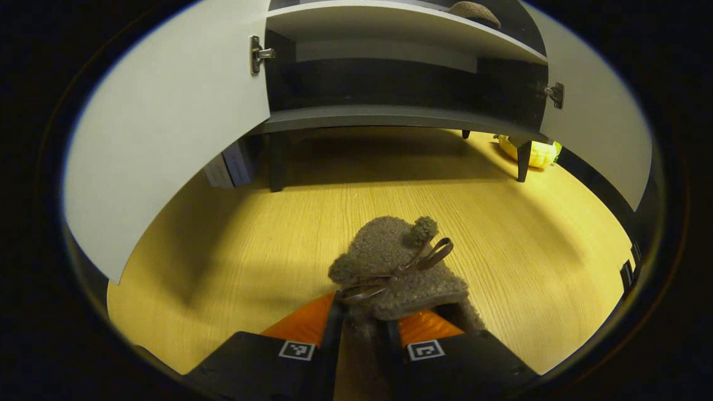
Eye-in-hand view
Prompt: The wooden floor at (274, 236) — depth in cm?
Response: 22.3

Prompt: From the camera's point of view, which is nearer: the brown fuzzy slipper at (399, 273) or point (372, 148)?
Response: brown fuzzy slipper at (399, 273)

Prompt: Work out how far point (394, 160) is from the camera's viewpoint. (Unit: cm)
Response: 37.5

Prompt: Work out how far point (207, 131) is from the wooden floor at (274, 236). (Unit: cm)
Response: 15.7

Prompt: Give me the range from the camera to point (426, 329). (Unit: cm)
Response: 8.0

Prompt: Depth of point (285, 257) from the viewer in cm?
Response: 19.7

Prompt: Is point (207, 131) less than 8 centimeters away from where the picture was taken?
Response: nope

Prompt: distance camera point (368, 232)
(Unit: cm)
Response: 17.2

